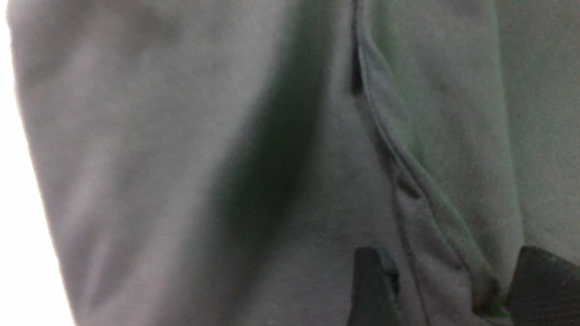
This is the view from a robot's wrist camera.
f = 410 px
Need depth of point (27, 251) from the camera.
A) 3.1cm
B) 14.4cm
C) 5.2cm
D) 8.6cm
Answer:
B
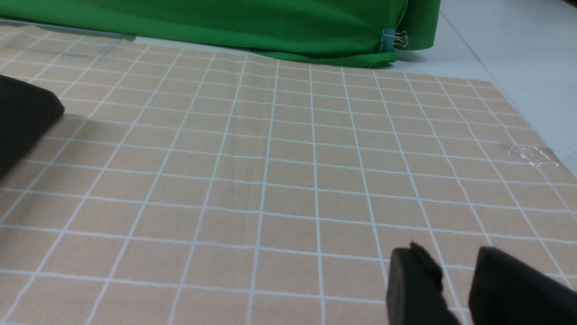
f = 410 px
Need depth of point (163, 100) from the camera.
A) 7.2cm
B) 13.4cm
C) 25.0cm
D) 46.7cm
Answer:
D
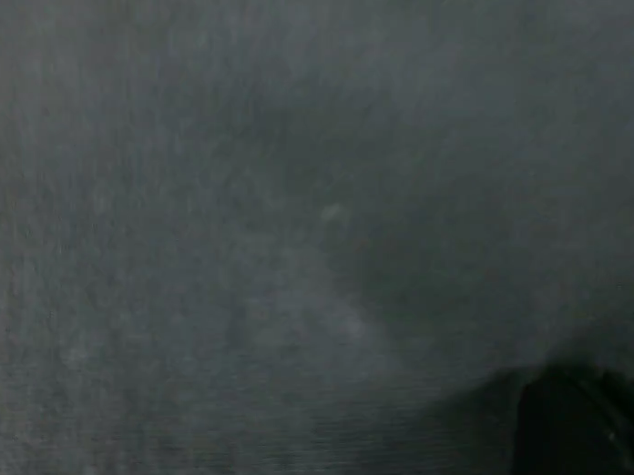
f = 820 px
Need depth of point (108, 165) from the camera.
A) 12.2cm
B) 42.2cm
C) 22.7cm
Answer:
A
